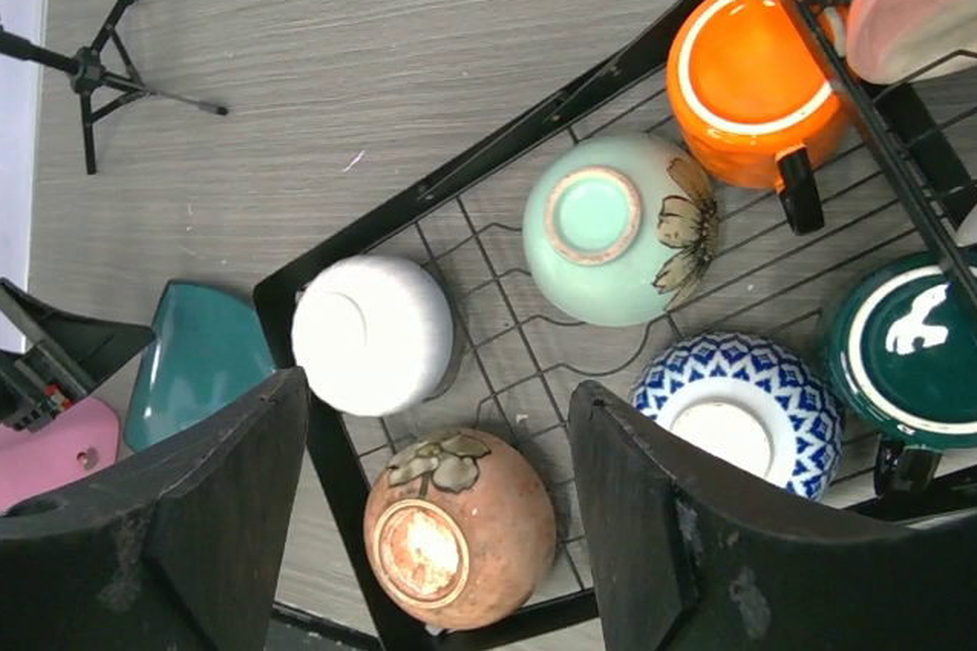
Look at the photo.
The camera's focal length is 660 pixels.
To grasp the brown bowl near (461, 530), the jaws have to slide right.
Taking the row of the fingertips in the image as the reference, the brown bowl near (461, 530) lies below it.
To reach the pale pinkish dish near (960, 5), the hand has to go right.
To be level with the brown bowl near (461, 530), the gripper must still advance 65 millimetres.
